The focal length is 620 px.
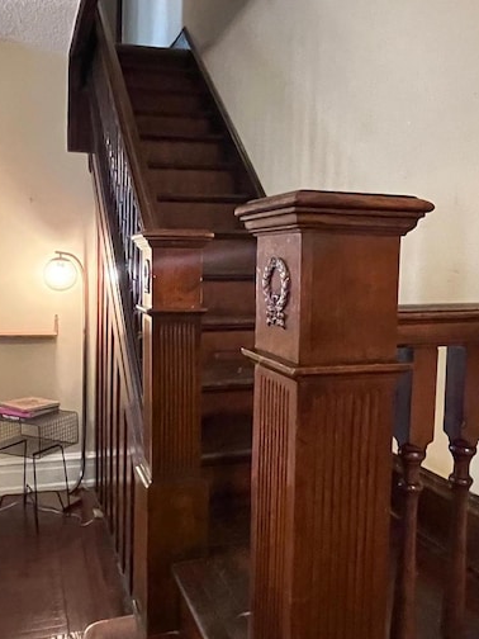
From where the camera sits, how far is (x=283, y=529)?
919 mm

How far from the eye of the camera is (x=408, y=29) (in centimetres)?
198

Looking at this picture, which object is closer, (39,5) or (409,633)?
(409,633)

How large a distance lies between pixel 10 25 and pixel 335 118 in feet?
6.16

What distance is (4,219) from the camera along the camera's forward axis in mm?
3523

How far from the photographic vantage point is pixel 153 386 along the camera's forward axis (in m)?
1.65

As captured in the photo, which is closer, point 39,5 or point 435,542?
point 435,542

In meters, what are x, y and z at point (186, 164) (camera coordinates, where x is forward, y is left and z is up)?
(3.21, 0.28, 0.82)

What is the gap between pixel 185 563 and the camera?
1694 mm

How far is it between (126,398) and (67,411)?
1.60 metres

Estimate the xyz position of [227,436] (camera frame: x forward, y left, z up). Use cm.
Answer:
(206, 4, -39)

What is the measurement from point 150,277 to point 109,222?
3.98ft

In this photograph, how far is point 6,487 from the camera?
3.54m

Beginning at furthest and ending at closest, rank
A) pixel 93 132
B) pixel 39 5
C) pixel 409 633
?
pixel 93 132 → pixel 39 5 → pixel 409 633

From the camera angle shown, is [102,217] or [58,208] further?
[58,208]

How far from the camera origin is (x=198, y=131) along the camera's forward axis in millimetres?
3516

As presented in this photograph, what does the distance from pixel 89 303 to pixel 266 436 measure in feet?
9.51

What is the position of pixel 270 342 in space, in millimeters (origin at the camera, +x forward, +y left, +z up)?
(937, -46, -35)

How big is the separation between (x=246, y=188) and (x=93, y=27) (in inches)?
45.7

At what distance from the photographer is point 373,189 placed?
219 cm

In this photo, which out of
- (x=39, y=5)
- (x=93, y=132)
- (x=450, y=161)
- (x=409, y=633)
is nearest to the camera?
(x=409, y=633)

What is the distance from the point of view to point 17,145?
3.51 metres

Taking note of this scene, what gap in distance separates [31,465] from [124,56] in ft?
8.54
